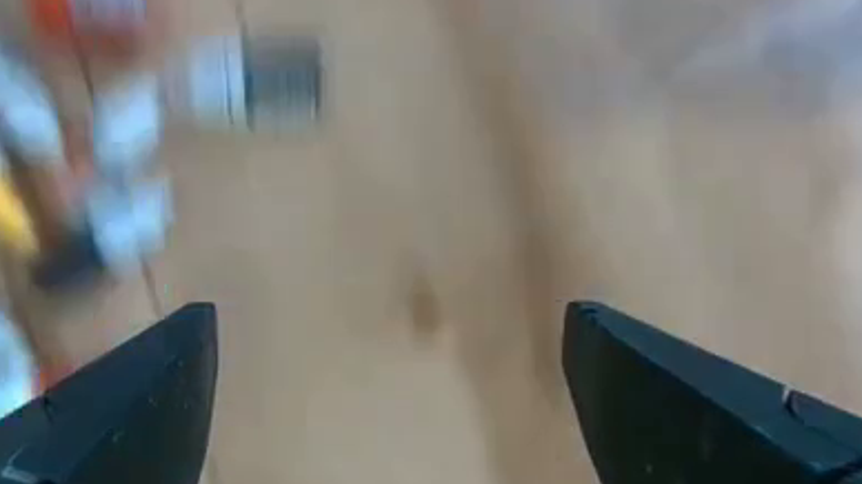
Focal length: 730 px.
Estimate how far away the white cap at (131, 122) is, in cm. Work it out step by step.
True size ≈ 2.1 cm
Opposite edges: (94, 122), (161, 122)
Size in the image = 161 − 94 = 67 px
Distance from the camera = focal length × true size / size in the image = 730 × 2.1 / 67 = 22.9 cm
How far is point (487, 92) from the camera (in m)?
0.236
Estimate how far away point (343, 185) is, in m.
0.234
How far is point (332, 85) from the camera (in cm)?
23.5
